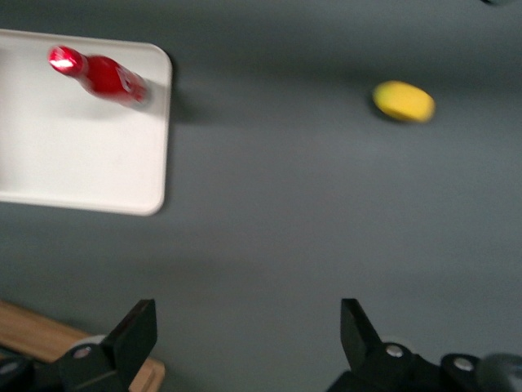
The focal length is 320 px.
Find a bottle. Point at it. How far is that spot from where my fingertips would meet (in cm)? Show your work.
Where the fingertips would meet: pixel (245, 304), depth ≈ 15.5 cm
Bottle: pixel (100, 75), depth ≈ 36.5 cm
Ahead = object depth − fingertip depth = 36.5 − 15.5 = 21.0 cm
Right of the fingertips ≈ -18.2 cm
Down from the fingertips ≈ -19.5 cm
Straight-line distance = √(ahead² + right² + down²) = √(21.0² + (-18.2)² + (-19.5)²) = 33.9 cm
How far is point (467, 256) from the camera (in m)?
0.539
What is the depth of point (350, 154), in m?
0.514
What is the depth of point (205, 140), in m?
0.510
